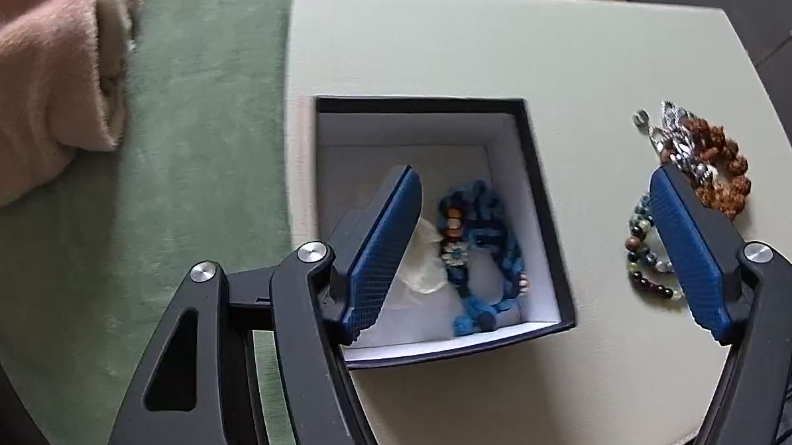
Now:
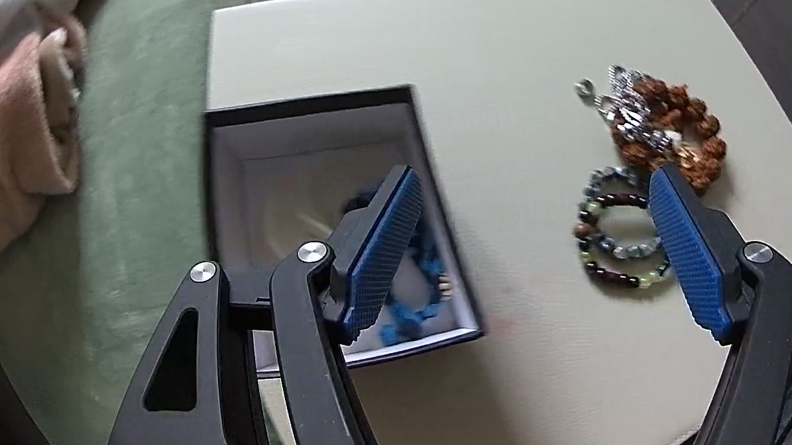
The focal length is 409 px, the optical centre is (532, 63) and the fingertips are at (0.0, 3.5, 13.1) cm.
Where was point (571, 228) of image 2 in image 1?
[624, 241]
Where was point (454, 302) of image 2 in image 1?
[528, 299]
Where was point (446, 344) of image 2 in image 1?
[519, 338]
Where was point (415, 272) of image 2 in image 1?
[491, 269]
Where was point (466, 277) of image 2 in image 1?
[558, 275]
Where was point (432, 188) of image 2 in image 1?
[531, 194]
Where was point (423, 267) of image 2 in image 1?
[503, 265]
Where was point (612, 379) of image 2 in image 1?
[643, 378]
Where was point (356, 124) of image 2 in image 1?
[448, 127]
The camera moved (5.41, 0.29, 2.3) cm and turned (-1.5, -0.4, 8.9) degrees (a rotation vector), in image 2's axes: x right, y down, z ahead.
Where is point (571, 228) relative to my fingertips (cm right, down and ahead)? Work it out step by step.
Match in image 1: (624, 241)
Lens distortion: too large to triangulate
Depth ≈ 22.3 cm
Right of the camera ≈ 2.3 cm
Down from the camera ≈ 9.6 cm
Offset = (right, down, depth) - fingertips = (2.3, 9.6, 22.3) - (0.0, 3.5, 13.1) = (2.3, 6.1, 9.2) cm
Between the fingers? no
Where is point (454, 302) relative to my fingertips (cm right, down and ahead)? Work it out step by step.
Match in image 1: (528, 299)
Lens distortion: too large to triangulate
Depth ≈ 16.5 cm
Right of the camera ≈ -3.6 cm
Down from the camera ≈ 11.2 cm
Offset = (right, down, depth) - fingertips = (-3.6, 11.2, 16.5) - (0.0, 3.5, 13.1) = (-3.6, 7.7, 3.4) cm
Between the fingers? no
